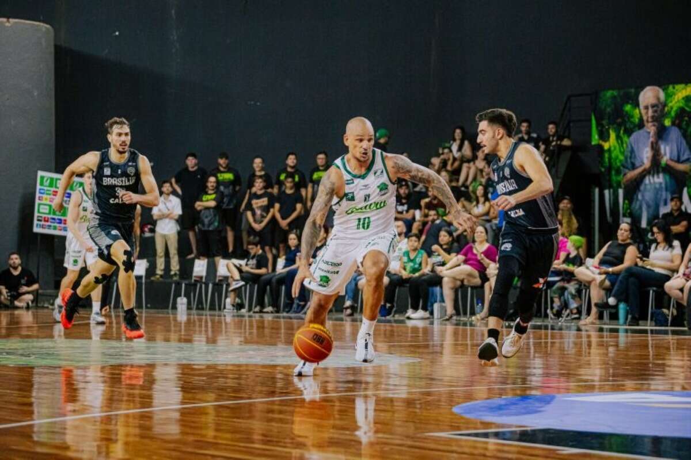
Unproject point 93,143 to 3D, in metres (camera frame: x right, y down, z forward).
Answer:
(-6.04, -2.08, 24.83)

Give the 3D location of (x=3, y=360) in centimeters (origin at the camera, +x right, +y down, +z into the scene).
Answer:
(-245, 93, 741)

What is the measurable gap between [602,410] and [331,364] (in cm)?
290

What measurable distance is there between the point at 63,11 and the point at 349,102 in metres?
8.26

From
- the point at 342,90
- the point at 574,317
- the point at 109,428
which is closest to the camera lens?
the point at 109,428

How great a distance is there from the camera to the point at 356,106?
21594mm

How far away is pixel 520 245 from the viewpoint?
24.4 feet

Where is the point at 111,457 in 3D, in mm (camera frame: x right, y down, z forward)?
(-781, 760, 3453)

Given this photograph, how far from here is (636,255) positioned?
1398 cm

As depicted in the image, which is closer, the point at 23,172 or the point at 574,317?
the point at 574,317

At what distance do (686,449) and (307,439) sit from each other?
53.5 inches

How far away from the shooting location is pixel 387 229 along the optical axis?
7109mm

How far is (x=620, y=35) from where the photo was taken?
1828 centimetres

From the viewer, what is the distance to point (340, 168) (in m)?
6.93

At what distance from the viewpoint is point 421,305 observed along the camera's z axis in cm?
1623

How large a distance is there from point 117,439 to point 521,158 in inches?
168

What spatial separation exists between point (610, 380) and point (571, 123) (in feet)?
42.0

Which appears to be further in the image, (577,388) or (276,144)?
(276,144)

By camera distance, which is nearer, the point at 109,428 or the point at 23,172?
the point at 109,428

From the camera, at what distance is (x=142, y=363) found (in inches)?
286

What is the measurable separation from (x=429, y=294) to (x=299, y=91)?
784 centimetres

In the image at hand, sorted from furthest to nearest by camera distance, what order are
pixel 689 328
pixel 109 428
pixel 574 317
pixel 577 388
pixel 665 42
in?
pixel 665 42
pixel 574 317
pixel 689 328
pixel 577 388
pixel 109 428

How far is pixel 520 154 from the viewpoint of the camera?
736cm
